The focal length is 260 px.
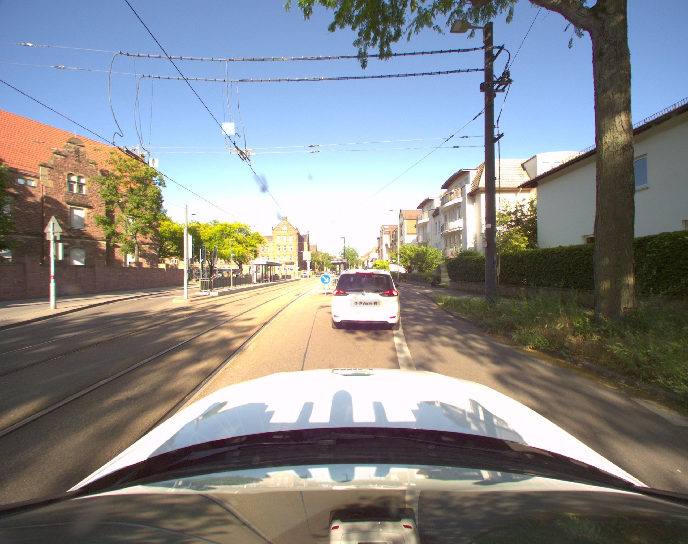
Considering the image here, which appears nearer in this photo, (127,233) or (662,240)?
(662,240)

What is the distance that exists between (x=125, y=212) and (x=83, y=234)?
19.1 ft

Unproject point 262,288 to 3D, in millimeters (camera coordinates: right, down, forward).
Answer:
(-8822, 1833, 26273)

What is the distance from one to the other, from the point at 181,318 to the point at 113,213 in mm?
29405

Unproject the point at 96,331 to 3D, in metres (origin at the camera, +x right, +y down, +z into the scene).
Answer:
(-7.26, 1.72, 7.42)

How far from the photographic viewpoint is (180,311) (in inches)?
429

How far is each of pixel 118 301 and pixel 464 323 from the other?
63.1 feet

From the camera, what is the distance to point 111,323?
28.0ft

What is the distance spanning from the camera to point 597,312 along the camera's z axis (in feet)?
15.5

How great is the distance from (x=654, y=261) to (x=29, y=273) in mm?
28134

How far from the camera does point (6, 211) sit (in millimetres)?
15627

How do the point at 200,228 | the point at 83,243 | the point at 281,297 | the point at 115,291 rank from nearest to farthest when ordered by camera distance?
the point at 281,297 → the point at 115,291 → the point at 83,243 → the point at 200,228

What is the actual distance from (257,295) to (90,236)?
2900 centimetres

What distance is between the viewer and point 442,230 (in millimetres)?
28751

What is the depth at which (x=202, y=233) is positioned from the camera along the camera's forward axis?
52443 mm

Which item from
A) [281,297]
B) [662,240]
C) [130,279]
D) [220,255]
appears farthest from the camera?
[220,255]

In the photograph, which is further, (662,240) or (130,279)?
(130,279)

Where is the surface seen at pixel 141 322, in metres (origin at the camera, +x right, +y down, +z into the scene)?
(-6.95, 1.72, 8.61)

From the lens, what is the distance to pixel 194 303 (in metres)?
13.8

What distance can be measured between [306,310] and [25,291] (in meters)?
18.0

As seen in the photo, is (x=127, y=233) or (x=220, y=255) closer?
(x=127, y=233)

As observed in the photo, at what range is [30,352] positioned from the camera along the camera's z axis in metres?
5.35

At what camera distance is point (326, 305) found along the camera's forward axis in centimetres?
1181
